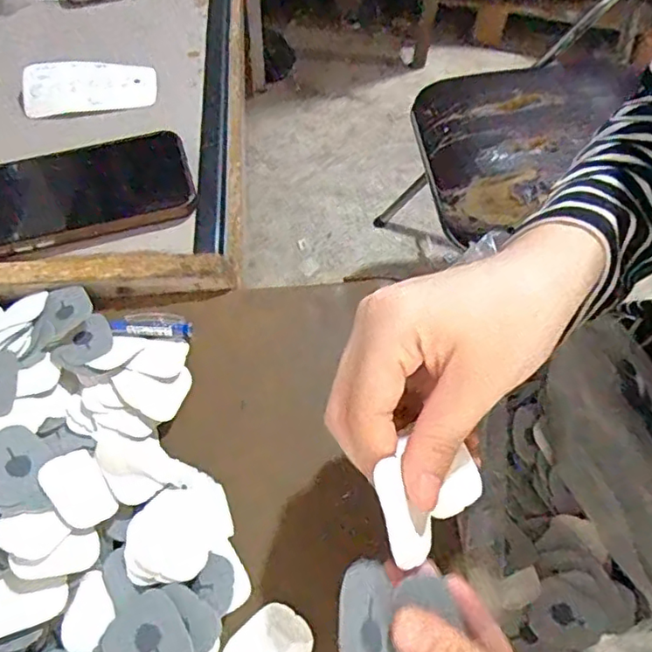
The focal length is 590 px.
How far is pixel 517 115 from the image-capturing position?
3.092 feet

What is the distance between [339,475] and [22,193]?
0.957ft

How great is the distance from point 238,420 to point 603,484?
22.1 centimetres

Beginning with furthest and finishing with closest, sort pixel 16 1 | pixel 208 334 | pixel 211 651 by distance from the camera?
pixel 16 1 → pixel 208 334 → pixel 211 651

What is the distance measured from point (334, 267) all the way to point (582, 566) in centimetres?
97.3

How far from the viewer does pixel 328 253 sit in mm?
1323

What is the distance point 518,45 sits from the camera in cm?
166.1

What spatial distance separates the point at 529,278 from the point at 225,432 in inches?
6.84

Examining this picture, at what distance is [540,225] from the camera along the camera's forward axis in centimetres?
28.2

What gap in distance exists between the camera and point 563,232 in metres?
0.27

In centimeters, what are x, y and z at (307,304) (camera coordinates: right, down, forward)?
(-1.2, -1.3, 36.0)

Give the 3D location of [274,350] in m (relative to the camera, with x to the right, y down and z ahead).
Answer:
(-0.031, 0.014, 0.346)

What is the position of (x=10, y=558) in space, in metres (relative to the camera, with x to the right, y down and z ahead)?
(-0.141, 0.104, 0.255)

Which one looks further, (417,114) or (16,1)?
(417,114)

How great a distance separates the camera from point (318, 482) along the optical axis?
1.010ft

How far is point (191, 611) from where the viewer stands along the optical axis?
0.880 ft

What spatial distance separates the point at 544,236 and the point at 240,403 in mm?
178

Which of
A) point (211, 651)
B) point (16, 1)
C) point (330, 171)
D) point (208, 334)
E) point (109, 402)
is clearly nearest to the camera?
point (211, 651)

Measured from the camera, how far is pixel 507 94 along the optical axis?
97.4 cm

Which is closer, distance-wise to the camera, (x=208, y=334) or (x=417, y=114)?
(x=208, y=334)

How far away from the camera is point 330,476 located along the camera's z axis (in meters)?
0.31

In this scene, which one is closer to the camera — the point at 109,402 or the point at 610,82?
the point at 109,402

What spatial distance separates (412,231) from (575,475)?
1.01m
